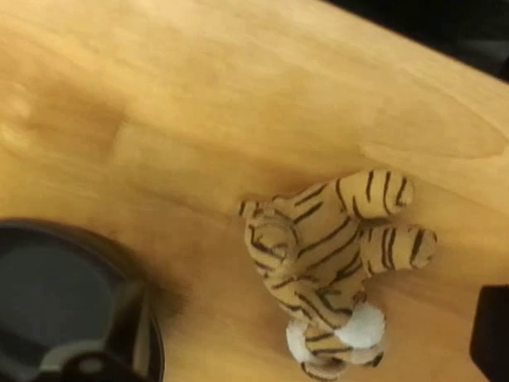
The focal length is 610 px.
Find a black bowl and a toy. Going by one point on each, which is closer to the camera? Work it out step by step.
Black bowl: at (13, 289), depth ≈ 41.3 cm
Toy: at (322, 242), depth ≈ 34.8 cm
Comparison: 34.8 < 41.3
Closer: toy
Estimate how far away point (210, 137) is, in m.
0.38
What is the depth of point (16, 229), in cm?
36.6
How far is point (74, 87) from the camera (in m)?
0.37
